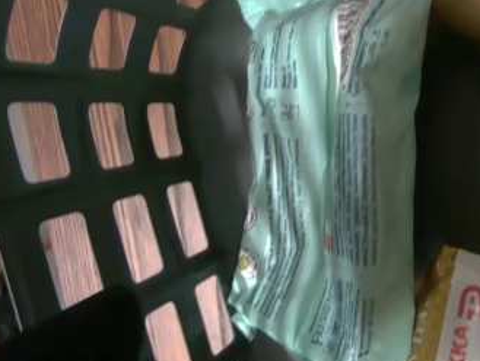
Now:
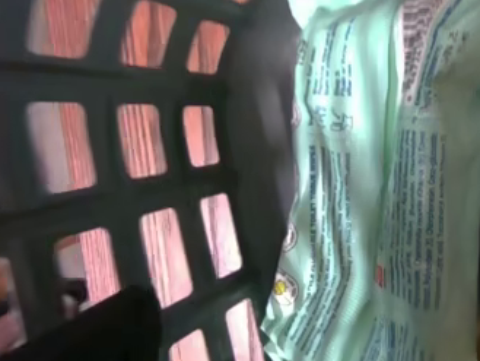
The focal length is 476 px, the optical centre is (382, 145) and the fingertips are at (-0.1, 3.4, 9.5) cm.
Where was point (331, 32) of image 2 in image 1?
[278, 33]
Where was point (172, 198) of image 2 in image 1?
[141, 185]
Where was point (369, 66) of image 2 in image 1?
[311, 61]
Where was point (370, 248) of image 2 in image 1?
[320, 220]
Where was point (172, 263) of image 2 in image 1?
[144, 244]
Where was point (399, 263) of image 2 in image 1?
[341, 229]
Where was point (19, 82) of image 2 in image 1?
out of view
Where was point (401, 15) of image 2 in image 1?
[336, 16]
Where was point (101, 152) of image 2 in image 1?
[73, 146]
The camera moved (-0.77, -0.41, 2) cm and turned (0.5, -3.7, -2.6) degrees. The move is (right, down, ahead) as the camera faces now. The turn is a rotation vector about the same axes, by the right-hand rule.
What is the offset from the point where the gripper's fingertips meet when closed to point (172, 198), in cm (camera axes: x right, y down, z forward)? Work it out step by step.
Same point in image 1: (141, 185)
Lens distortion: small
With the camera's turn undone = (141, 185) rotated by (-0.5, 3.7, 2.6) degrees = (177, 178)
Disparity in y = 178 - 198 = -20 px
Pixels from centre = 178 - 145 = 33 px
Depth = (focal length * move down - pixels from centre * move ahead) / disparity = (476 * (-0.41) - 33 * 2) / (-20) = (-195.16 - 66) / (-20) = -261.16 / (-20) = 13.1 cm
Right of the camera = (x - centre x) * depth / focal length = (172 - 382) * 13.1 / 476 = -5.8 cm
Down from the camera = (y - centre y) * depth / focal length = (198 - 145) * 13.1 / 476 = 1.5 cm
From the fingertips = (right, down, depth) - fingertips = (-5.8, 1.5, 13.1) - (-0.1, 3.4, 9.5) = (-5.7, -1.9, 3.6) cm
Would the fingertips close on that exact spot? no
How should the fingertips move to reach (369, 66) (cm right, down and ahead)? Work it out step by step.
Same point in image 1: (311, 61)
Lens distortion: small
With the camera's turn undone = (311, 61) rotated by (-0.5, 3.7, 2.6) degrees = (346, 63)
Disparity in x = 346 - 369 = -23 px
Pixels from centre = 346 - 382 = -36 px
Depth = (focal length * move right - pixels from centre * move ahead) / disparity = (476 * (-0.77) - (-36) * 2) / (-23) = (-366.52 - (-72)) / (-23) = -294.52 / (-23) = 12.8 cm
Right of the camera = (x - centre x) * depth / focal length = (369 - 382) * 12.8 / 476 = -0.3 cm
Down from the camera = (y - centre y) * depth / focal length = (66 - 145) * 12.8 / 476 = -2.1 cm
From the fingertips = (right, down, depth) - fingertips = (-0.3, -2.1, 12.8) - (-0.1, 3.4, 9.5) = (-0.2, -5.5, 3.3) cm
Would the fingertips close on that exact spot? no
